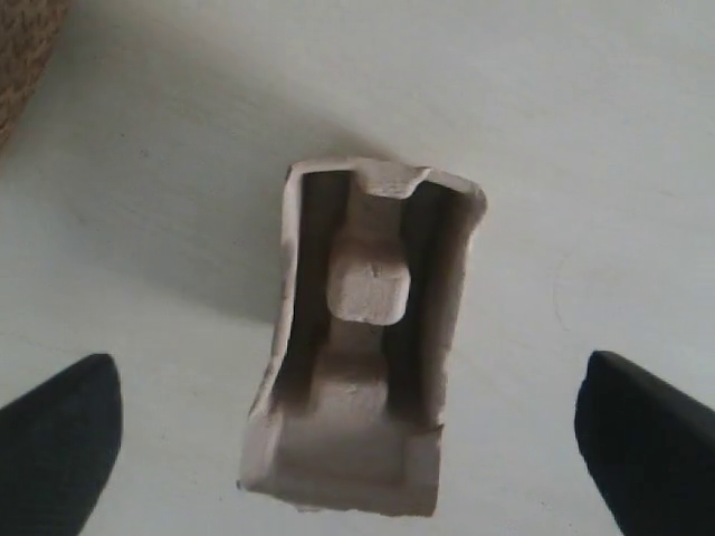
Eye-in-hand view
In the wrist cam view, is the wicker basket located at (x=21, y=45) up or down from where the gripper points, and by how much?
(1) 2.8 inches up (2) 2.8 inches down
1

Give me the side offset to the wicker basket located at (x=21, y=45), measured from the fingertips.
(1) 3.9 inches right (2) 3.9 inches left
2

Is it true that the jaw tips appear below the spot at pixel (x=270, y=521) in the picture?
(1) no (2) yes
1

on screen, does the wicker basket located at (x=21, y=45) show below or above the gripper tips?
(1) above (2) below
1

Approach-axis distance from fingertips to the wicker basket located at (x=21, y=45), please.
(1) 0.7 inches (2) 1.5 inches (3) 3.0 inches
3

